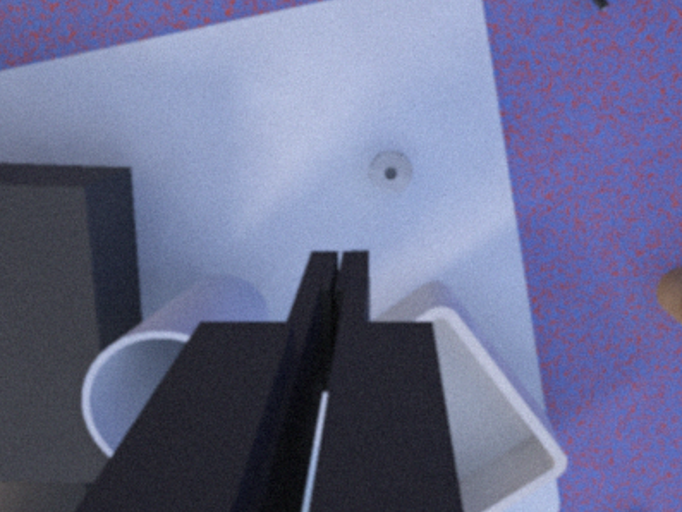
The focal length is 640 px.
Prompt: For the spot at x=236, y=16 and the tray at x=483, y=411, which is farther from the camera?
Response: the tray at x=483, y=411

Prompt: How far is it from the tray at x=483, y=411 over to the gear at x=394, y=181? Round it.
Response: 6 in

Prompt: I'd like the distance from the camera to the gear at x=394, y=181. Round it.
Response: 13 in

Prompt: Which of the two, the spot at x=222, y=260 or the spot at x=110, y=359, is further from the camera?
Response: the spot at x=222, y=260

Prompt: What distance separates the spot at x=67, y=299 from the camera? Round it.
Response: 12 in

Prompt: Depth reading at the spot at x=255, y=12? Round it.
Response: 13 in

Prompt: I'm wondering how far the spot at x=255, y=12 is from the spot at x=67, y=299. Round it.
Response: 7 in

